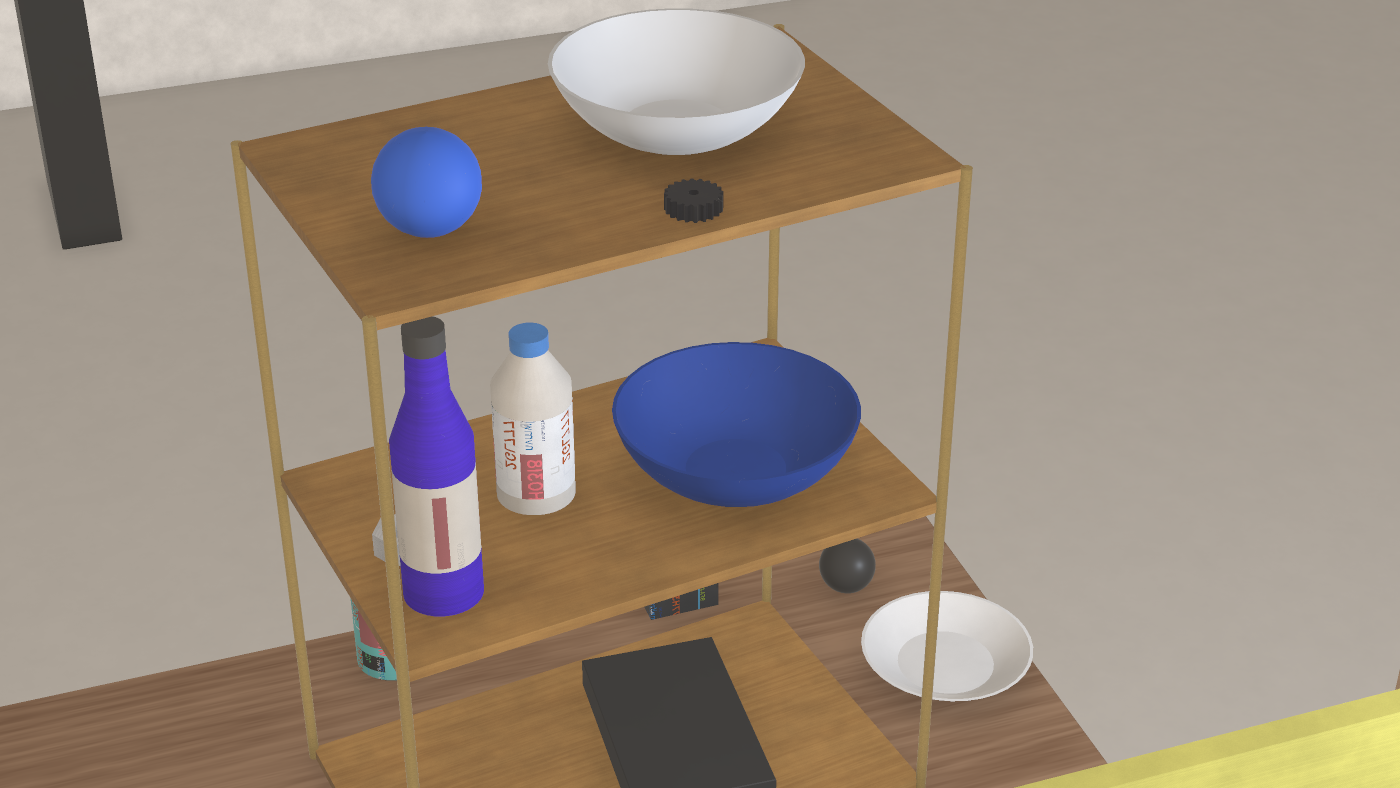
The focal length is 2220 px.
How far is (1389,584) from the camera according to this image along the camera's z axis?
3.600 meters

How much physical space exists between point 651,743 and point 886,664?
25.5 centimetres

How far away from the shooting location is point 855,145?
5.309ft

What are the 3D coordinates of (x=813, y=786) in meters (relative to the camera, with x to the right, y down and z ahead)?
(0.097, 0.336, 1.904)

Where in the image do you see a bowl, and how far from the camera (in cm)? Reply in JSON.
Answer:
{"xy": [676, 77], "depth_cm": 168.4}

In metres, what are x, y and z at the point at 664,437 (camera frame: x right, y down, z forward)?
(-0.029, 0.035, 1.800)

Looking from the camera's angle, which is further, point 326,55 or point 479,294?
point 326,55

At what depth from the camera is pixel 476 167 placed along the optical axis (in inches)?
58.33

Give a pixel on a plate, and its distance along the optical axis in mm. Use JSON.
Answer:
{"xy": [964, 646], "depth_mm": 2069}

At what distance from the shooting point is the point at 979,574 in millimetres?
3621

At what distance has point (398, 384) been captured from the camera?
409.3 centimetres

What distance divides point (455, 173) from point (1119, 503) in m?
2.503

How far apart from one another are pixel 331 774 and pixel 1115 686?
1.758 metres

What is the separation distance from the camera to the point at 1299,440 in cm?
394.3

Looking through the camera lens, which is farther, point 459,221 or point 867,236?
point 867,236

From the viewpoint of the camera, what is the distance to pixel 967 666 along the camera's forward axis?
6.710 ft

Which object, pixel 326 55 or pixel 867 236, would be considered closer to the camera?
pixel 867 236

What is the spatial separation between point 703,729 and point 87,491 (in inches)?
85.36

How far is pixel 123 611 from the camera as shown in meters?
3.540
